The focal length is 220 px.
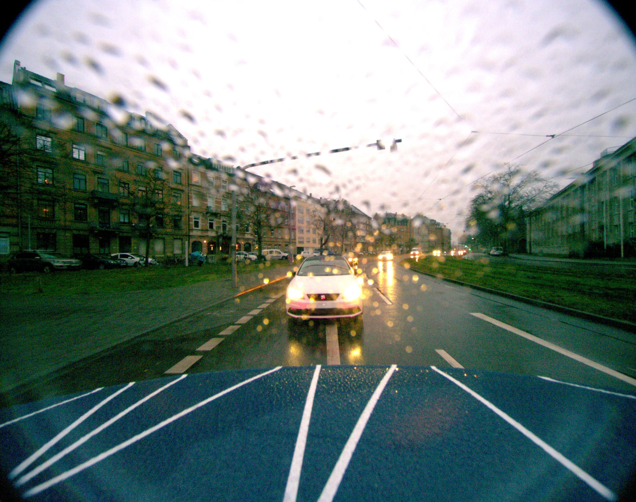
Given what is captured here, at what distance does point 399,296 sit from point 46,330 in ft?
30.7

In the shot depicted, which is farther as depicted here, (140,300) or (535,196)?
(535,196)

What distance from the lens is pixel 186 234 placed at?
35.3 m

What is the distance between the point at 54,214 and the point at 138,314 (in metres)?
30.5

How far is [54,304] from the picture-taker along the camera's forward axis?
6976mm

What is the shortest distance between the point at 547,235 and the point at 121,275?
3138 inches

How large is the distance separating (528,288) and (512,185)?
4353 cm

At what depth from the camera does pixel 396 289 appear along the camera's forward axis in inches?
374

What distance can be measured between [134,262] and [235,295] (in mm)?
17405

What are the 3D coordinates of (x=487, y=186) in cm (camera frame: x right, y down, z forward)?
(3091, -1239, 4111)

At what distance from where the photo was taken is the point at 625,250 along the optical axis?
21.1 metres

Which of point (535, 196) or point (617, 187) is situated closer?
point (617, 187)

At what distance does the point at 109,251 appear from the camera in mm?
28016

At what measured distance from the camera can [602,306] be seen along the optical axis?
572 centimetres

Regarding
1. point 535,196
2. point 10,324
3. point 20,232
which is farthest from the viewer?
point 535,196

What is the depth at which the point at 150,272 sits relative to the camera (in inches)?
658

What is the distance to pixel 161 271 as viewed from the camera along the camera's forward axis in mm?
17775

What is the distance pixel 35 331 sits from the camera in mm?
4723

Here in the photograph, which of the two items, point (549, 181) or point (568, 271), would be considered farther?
point (549, 181)

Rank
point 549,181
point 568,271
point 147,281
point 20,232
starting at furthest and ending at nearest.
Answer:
1. point 549,181
2. point 20,232
3. point 568,271
4. point 147,281

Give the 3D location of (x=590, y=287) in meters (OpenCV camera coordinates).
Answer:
(10.18, 1.29, 8.38)

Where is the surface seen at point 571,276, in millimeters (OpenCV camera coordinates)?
(13310, 1193, 11794)

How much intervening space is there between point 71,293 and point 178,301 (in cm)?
481
